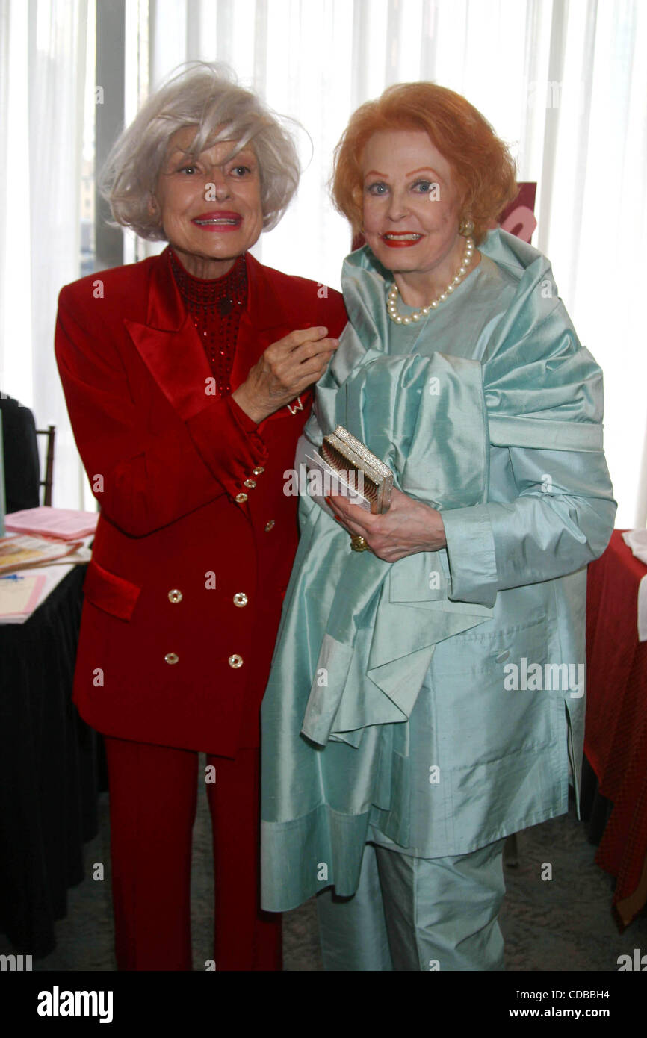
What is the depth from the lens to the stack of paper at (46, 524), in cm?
252.1
